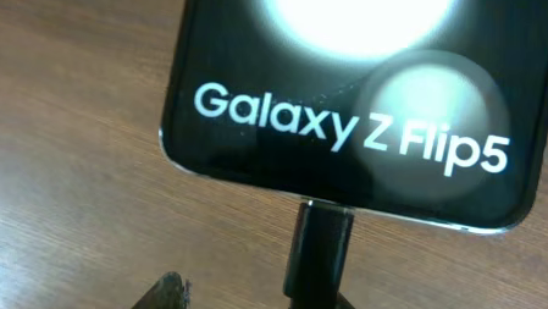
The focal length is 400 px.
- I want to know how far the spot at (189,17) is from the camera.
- The depth is 7.8 centimetres.
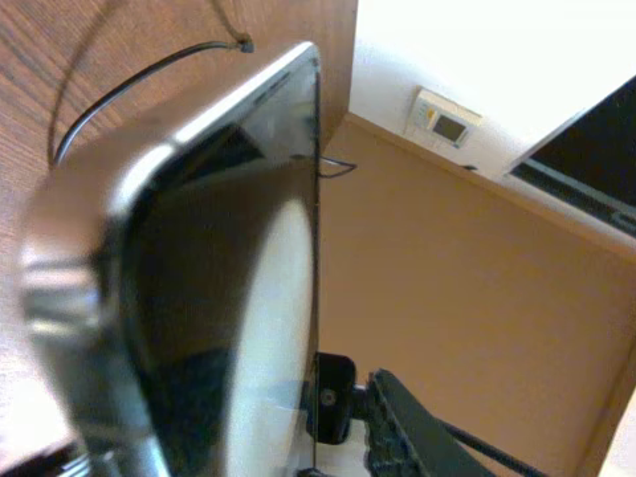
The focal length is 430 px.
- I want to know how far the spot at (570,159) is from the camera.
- The depth is 75.4 centimetres.
